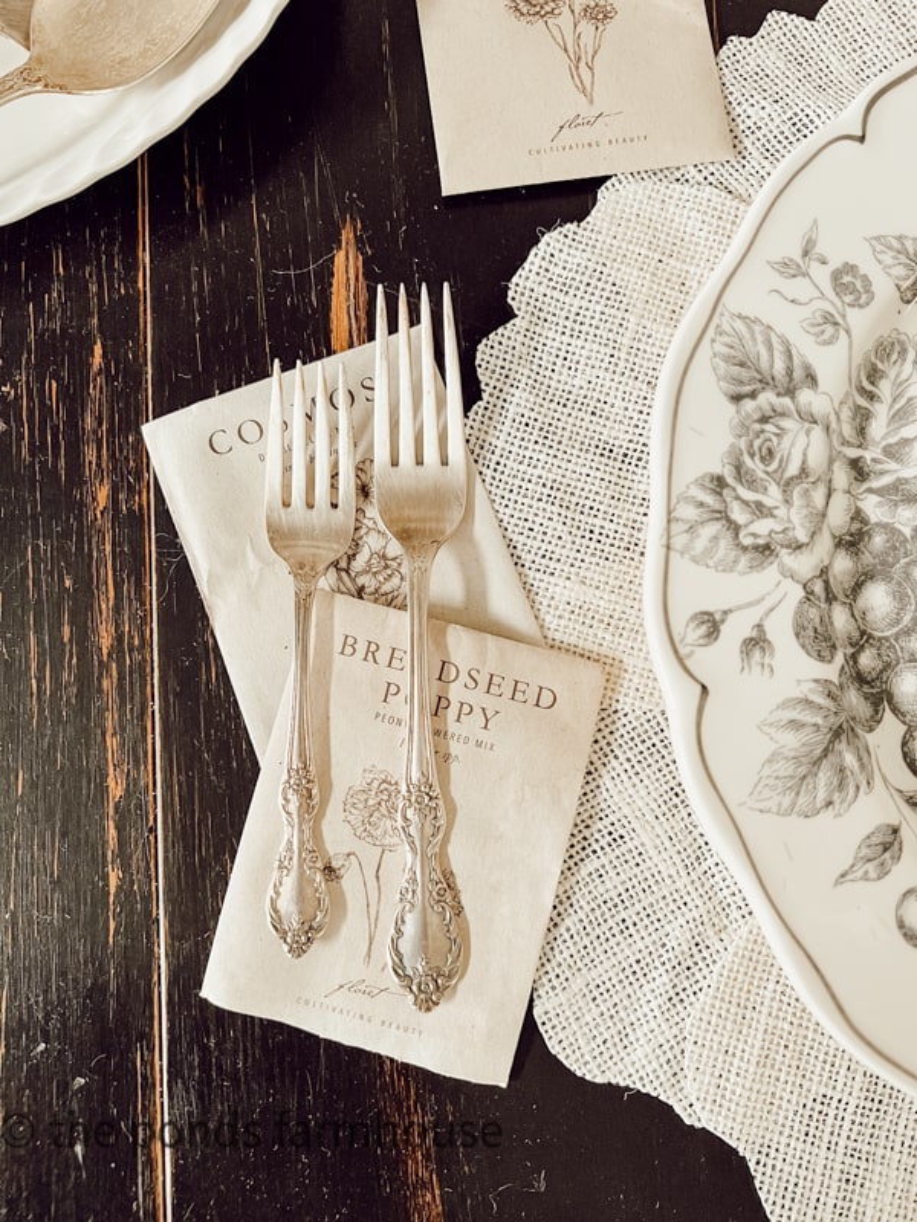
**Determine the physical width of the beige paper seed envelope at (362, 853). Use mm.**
About 82mm.

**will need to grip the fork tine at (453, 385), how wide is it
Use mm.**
4mm or so.

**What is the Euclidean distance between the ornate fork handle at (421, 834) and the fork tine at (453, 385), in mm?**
I get 120mm.

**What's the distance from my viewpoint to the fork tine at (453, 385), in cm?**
About 45.7cm.

